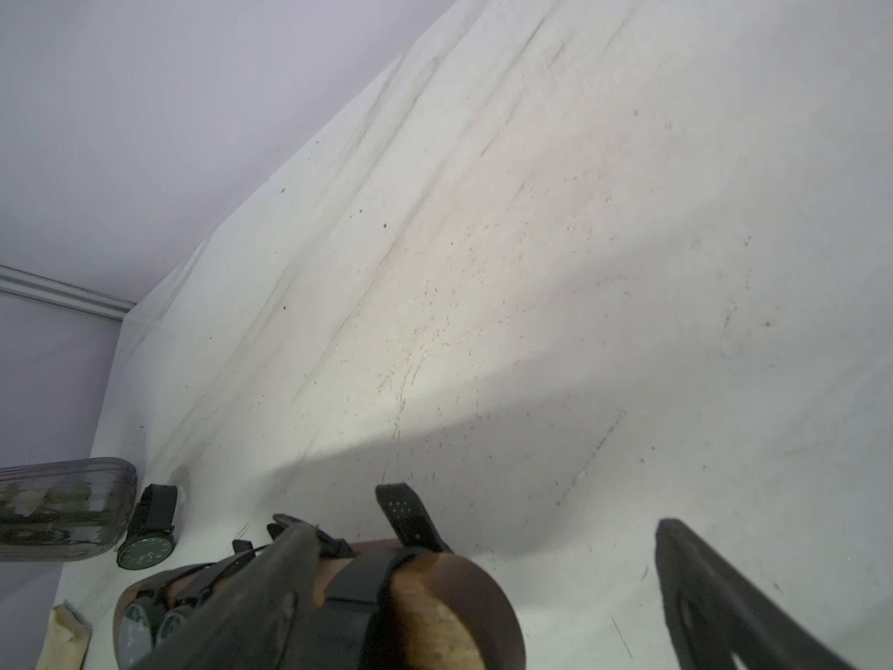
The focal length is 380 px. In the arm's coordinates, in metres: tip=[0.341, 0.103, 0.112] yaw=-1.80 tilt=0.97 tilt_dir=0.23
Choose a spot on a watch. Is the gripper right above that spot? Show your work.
Watch: pixel (147, 545)
Where the gripper would land: (601, 517)
Offset right in the picture ≈ -0.419 m
Offset up in the picture ≈ -0.041 m
Picture right, in the arm's axes = (cos(yaw), sin(yaw)) = (cos(-1.80), sin(-1.80)) = (-0.227, -0.974)
Picture up, in the arm's axes = (-sin(yaw), cos(yaw)) = (0.974, -0.227)
Move = offset right × picture right + offset up × picture up = -0.419 × (-0.227, -0.974) + (-0.041) × (0.974, -0.227) = (0.055, 0.417) m
Target = tip + move = (0.341, 0.103) + (0.055, 0.417) = (0.396, 0.520) m
Distance to move = √(0.055² + 0.417²) = 0.421 m
Lined up (within 0.02 m)? 0.421 ≥ 0.02, so no
